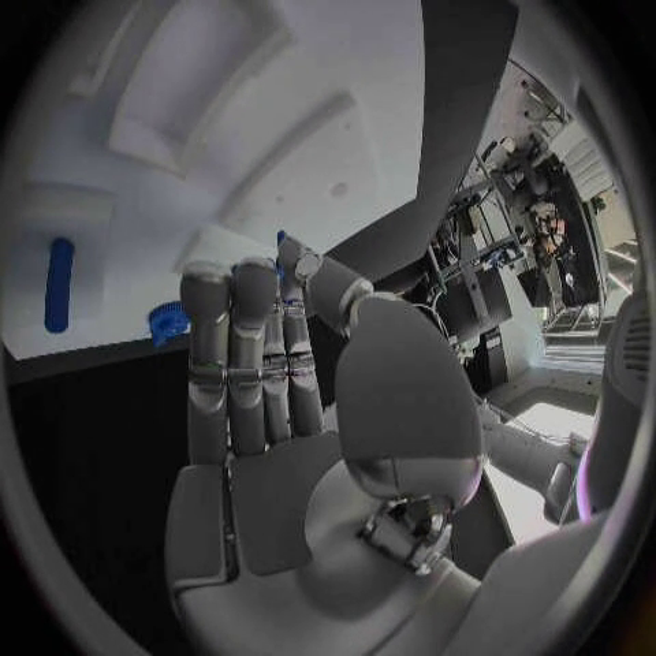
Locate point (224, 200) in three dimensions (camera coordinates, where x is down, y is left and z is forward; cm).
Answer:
(-6.9, 6.6, 10.3)

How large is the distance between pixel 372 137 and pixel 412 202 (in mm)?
142

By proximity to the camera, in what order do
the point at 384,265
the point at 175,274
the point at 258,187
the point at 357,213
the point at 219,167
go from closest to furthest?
the point at 219,167
the point at 258,187
the point at 175,274
the point at 357,213
the point at 384,265

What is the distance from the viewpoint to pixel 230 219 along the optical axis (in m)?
0.12

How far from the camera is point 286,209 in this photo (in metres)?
0.14

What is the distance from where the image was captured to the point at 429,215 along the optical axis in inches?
10.32

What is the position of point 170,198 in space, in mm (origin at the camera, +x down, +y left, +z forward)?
(-62, 91, 78)

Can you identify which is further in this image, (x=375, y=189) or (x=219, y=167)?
(x=375, y=189)

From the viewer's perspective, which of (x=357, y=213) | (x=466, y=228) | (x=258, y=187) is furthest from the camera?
(x=466, y=228)

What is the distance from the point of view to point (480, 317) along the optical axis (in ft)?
2.92

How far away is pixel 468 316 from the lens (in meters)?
0.96

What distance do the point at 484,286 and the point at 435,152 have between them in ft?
4.02

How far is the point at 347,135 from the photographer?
0.09 meters

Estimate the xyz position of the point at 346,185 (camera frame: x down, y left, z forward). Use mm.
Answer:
(-96, -21, 138)

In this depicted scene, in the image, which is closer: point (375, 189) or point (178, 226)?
point (178, 226)

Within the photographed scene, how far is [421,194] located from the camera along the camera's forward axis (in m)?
0.20

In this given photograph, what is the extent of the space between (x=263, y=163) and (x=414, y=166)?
14.2 centimetres

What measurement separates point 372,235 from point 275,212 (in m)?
0.18

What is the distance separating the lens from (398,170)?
0.14 m

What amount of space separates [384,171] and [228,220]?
0.447ft

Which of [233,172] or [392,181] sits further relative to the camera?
[392,181]

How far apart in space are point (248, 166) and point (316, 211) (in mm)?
77

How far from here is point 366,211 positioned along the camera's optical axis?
7.50 inches
